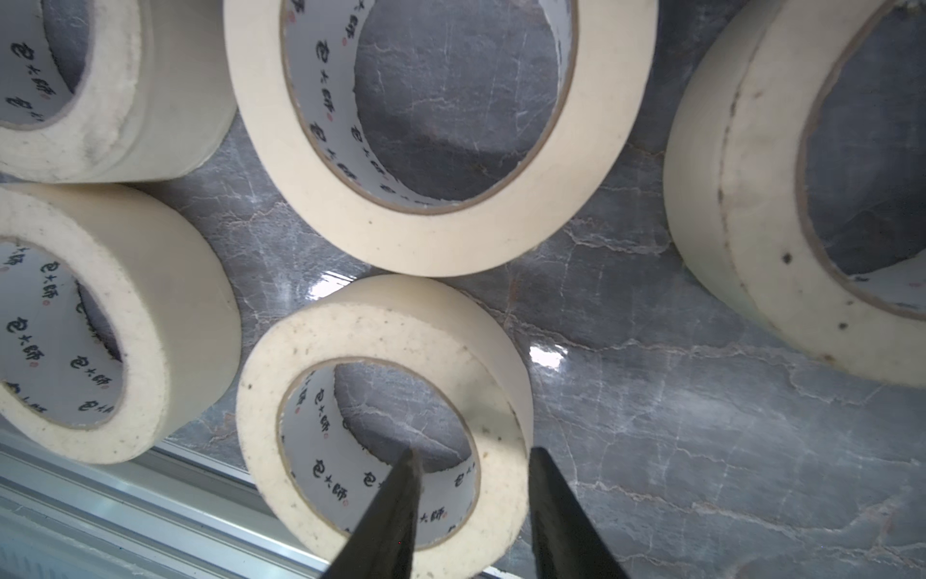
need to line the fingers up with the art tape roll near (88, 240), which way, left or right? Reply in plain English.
In the photo, the art tape roll near (88, 240) is found to the left of the gripper.

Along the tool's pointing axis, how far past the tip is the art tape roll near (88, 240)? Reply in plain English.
To be level with the art tape roll near (88, 240), the gripper must still advance 5.5 cm.

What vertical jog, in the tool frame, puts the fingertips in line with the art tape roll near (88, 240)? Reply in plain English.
The up/down offset of the art tape roll near (88, 240) from the tool axis, in the gripper frame, is 4.5 cm up.

